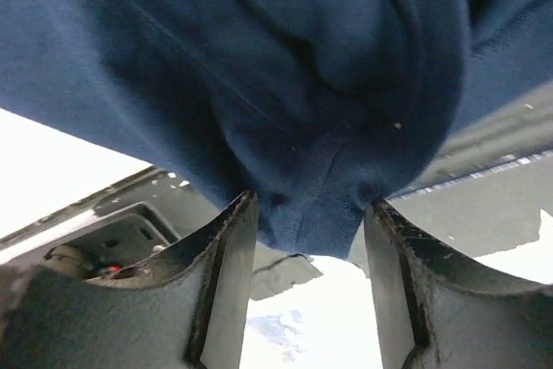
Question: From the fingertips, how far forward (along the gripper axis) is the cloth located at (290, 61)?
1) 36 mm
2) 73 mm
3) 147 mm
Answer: 1) 36 mm

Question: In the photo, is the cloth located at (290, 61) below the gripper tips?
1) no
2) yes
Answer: 1) no

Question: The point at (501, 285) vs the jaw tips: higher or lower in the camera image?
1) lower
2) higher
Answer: 1) lower

